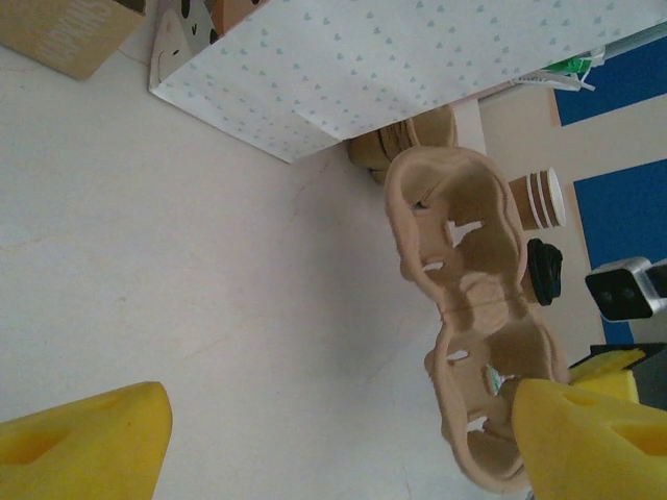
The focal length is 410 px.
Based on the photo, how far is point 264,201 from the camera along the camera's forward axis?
27.9 cm

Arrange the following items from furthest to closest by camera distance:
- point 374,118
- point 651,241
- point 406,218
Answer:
point 651,241
point 374,118
point 406,218

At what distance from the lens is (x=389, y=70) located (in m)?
0.211

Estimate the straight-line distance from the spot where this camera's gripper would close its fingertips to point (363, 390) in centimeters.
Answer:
24.8

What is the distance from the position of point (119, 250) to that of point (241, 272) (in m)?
0.074

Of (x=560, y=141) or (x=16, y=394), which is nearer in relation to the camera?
(x=16, y=394)

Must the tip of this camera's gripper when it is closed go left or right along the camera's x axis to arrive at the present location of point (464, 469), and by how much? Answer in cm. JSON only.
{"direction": "right", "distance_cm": 6.9}

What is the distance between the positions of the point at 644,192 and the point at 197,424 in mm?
784

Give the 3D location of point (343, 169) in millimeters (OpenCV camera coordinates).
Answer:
(8, -71, 365)

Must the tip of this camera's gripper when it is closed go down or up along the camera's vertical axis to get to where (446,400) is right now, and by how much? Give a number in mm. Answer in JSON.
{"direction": "down", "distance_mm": 49}

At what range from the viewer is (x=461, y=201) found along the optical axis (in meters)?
0.261

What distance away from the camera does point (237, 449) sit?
0.225 meters

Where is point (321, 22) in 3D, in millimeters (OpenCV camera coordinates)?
(-6, -102, 182)

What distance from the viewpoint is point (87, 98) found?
196mm

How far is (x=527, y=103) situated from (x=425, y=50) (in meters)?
0.730

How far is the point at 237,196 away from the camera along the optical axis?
0.261 m

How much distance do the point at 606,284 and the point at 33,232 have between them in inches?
14.39

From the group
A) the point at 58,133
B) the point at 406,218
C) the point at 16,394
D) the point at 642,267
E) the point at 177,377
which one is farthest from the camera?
the point at 642,267

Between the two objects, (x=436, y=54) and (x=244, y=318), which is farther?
(x=244, y=318)

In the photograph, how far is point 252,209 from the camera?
0.269 metres

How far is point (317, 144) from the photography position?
27.7 centimetres

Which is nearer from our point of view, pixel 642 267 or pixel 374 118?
pixel 374 118

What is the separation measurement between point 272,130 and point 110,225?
114mm

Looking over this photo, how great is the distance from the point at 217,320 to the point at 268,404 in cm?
6.3

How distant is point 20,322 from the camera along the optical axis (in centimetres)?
15.9

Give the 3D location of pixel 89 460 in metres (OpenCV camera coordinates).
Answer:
(-0.040, 0.034, 0.066)

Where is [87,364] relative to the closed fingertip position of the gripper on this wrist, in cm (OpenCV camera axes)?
(-10.8, 1.4, 8.1)
